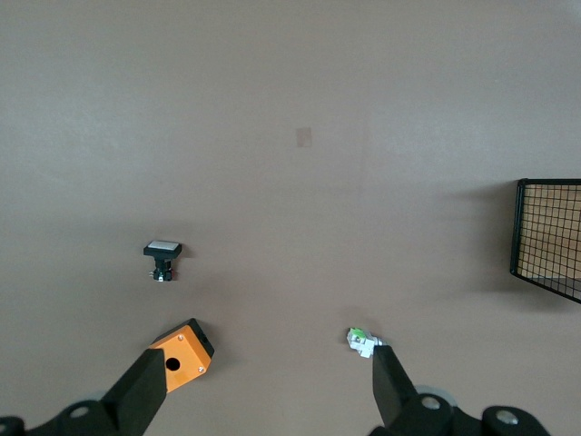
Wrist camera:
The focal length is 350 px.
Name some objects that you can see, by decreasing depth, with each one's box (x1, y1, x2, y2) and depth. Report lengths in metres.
1. black wire mesh basket: [510, 179, 581, 302], 0.531 m
2. orange and black block: [150, 319, 214, 392], 0.519 m

